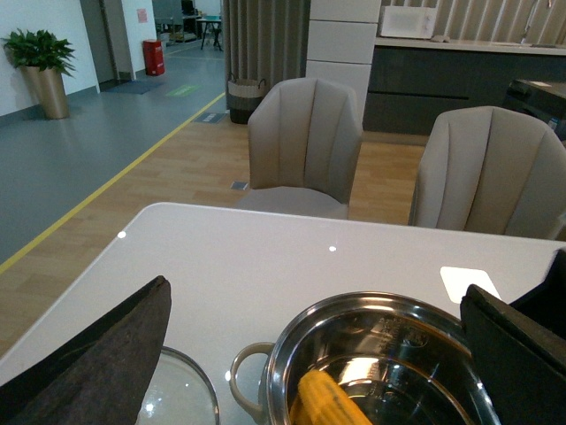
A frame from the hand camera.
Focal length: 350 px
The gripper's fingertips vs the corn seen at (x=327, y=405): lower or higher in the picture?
higher
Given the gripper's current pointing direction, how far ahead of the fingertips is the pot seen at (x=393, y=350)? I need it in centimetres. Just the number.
18.9
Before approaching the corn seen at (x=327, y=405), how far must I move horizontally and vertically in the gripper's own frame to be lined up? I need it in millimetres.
right by 25 / down by 183
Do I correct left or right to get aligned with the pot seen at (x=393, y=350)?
right
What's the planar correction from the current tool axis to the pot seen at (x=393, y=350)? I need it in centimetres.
right by 11.7 / down by 25.6
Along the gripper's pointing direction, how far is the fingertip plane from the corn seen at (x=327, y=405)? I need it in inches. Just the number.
3.1
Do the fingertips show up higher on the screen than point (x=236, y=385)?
yes
